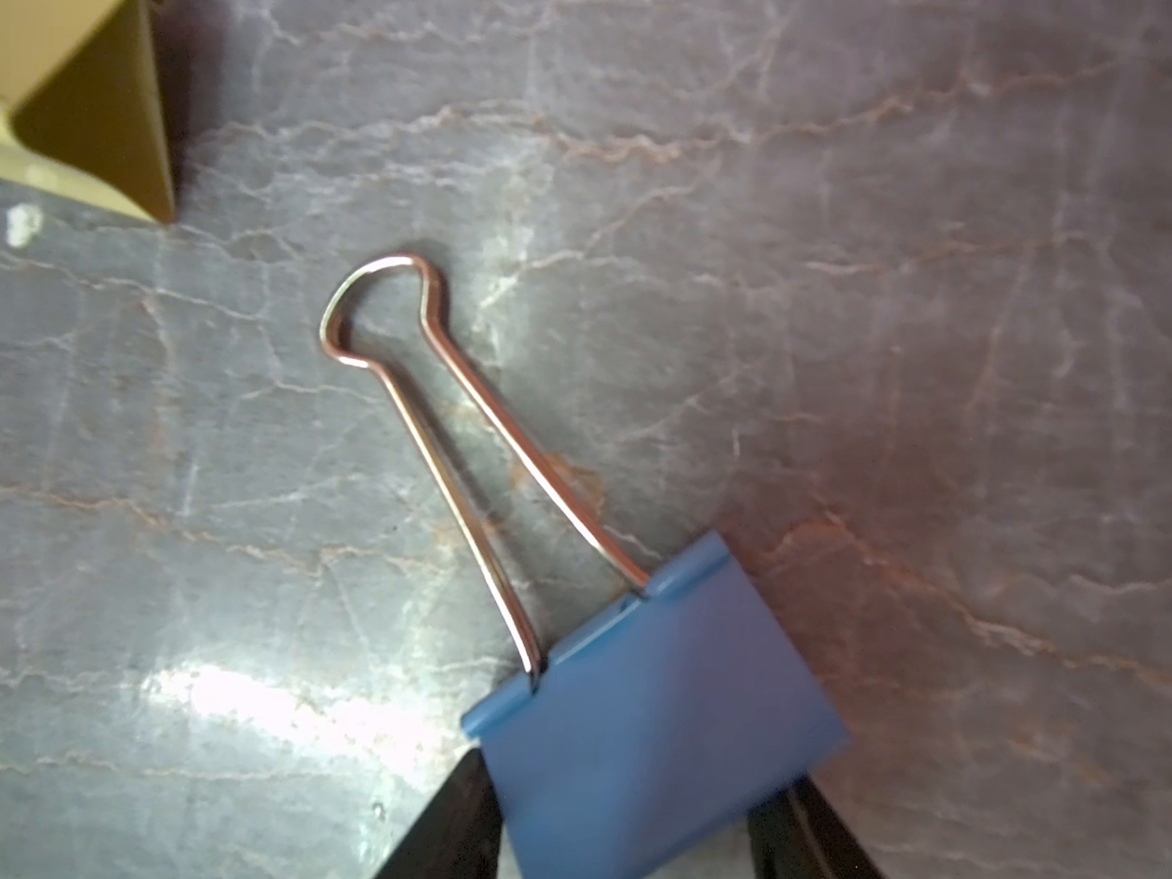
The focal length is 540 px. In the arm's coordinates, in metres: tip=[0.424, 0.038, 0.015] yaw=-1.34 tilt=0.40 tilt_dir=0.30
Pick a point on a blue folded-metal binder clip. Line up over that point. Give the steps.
Blue folded-metal binder clip: at (672, 717)
Where the gripper would land: (620, 781)
Offset right in the image ~ 0.009 m
Offset up in the image ~ 0.016 m
Image right, in the arm's axes = (cos(yaw), sin(yaw)) = (cos(-1.34), sin(-1.34)) = (0.229, -0.973)
Image up, in the arm's axes = (-sin(yaw), cos(yaw)) = (0.973, 0.229)
Move = offset right * image right + offset up * image up = 0.009 * (0.229, -0.973) + 0.016 * (0.973, 0.229) = (0.018, -0.005) m
Goal = tip + move = (0.424, 0.038) + (0.018, -0.005) = (0.442, 0.033) m
Length of the move = sqrt(0.018**2 + (-0.005)**2) = 0.019 m
Already lined up (within 0.02 m)? 0.019 < 0.02, so yes
